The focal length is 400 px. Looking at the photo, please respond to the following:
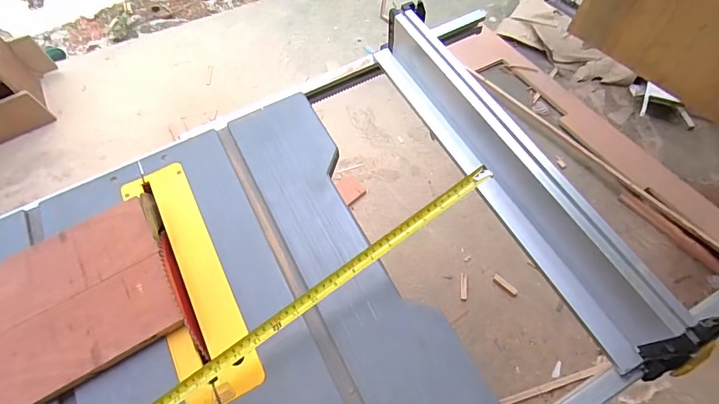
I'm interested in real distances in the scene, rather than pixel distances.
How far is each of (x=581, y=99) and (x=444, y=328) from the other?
4.743ft

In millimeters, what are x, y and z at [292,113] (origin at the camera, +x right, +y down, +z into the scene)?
(-106, -141, 645)

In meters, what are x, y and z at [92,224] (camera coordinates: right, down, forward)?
(-0.365, 0.031, 0.552)

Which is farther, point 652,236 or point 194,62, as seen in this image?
point 194,62

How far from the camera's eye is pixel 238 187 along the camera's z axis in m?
0.597

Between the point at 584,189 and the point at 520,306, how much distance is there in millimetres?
515

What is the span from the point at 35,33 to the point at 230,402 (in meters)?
2.203

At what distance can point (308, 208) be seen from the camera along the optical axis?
578mm

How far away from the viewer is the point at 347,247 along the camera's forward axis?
55.3 cm

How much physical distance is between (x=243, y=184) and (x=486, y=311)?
100.0 cm

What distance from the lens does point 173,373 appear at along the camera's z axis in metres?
0.493

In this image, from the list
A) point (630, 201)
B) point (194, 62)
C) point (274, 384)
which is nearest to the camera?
point (274, 384)

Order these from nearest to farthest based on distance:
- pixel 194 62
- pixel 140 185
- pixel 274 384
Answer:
pixel 274 384 < pixel 140 185 < pixel 194 62

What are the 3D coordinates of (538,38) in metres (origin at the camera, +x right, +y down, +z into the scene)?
(0.735, -0.670, 1.656)

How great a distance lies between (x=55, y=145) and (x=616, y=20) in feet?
6.679

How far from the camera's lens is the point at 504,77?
66.04 inches

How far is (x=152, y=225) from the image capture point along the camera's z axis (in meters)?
0.553

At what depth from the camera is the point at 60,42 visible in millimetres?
1863

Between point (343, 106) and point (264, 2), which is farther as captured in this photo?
point (264, 2)

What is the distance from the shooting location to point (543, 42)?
1645mm

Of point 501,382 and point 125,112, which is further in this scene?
point 125,112

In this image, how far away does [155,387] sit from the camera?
0.485 metres

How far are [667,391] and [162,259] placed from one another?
1.386 meters
